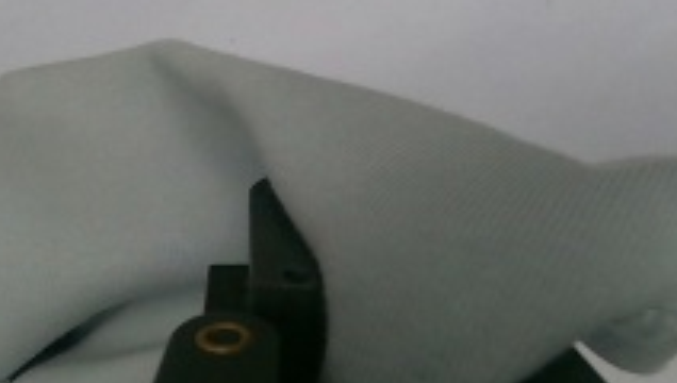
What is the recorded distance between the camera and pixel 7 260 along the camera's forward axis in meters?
0.18

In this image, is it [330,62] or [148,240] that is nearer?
[148,240]

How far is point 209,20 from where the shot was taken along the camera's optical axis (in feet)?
1.04

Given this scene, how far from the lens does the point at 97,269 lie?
17.2 cm

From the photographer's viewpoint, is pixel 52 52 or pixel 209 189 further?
pixel 52 52

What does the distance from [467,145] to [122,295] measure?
117 mm

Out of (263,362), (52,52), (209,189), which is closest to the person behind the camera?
(263,362)

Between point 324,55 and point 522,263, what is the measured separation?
250mm

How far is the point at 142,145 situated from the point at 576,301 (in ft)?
0.38

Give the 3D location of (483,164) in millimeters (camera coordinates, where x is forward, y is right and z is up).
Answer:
(92, 18, 3)

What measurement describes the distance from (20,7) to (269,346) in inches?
11.69

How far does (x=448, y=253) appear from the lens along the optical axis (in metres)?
0.08

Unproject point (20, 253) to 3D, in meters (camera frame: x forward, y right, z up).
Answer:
(0.175, -0.084, -0.017)

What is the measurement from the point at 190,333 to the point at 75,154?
4.46 inches

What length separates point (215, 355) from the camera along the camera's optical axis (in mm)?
69

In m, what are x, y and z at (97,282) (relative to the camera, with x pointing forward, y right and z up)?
(0.174, -0.063, -0.024)

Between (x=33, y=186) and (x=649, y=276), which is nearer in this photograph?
(x=649, y=276)

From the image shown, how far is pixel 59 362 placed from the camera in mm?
205

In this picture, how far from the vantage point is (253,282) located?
82 mm

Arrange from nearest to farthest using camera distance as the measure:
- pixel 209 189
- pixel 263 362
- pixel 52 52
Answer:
1. pixel 263 362
2. pixel 209 189
3. pixel 52 52

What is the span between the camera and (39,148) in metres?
0.17

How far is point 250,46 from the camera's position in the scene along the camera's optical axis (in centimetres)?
31.7

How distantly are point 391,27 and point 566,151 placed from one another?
0.10 meters
